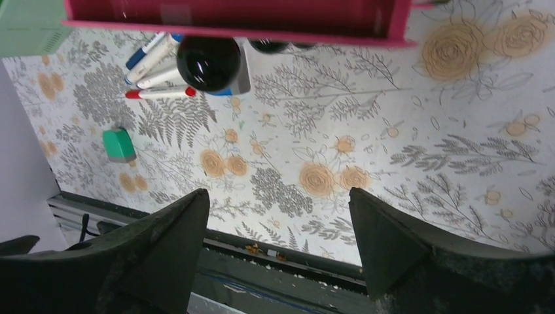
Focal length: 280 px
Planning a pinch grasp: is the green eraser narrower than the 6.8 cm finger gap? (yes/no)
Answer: Yes.
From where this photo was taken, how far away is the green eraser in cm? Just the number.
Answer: 42.7
